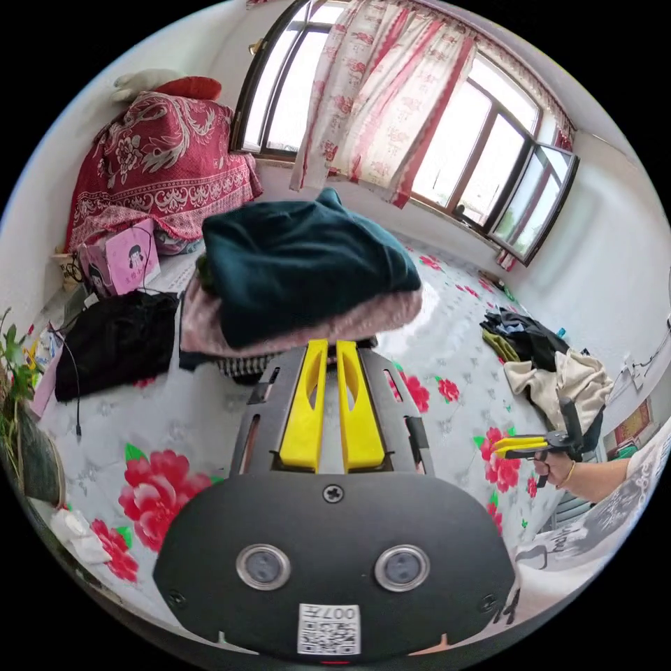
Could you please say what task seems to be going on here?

Folding and stacking clothes

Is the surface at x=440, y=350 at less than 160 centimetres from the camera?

yes

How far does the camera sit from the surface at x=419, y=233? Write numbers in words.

one hundred seventy-five centimetres

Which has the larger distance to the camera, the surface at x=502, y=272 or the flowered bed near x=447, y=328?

the surface at x=502, y=272

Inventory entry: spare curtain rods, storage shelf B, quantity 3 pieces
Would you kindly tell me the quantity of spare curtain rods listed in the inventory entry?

3 pieces

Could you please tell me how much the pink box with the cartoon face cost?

Sorry, the photo can't show that.

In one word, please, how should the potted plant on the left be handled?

Gently

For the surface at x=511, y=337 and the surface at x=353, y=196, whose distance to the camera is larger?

the surface at x=353, y=196

